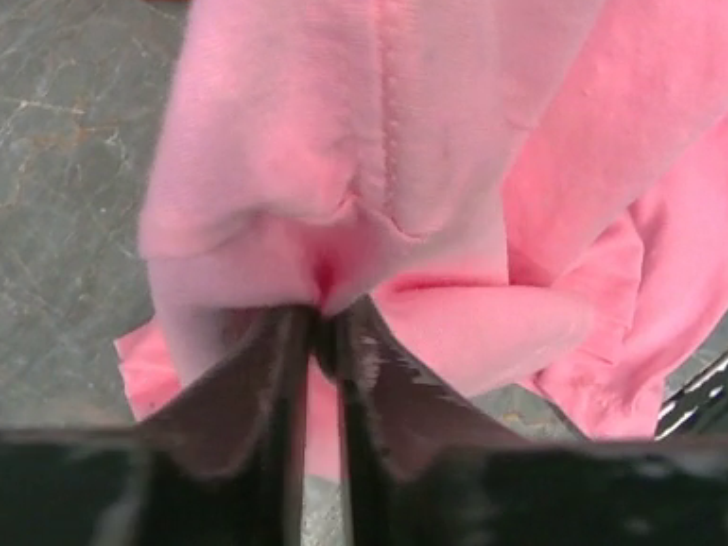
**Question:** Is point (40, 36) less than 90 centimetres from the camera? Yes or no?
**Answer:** Yes

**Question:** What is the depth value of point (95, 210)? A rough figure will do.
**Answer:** ~39 centimetres

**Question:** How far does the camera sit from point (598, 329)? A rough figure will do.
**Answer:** ~37 centimetres

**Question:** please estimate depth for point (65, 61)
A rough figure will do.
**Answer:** ~40 centimetres

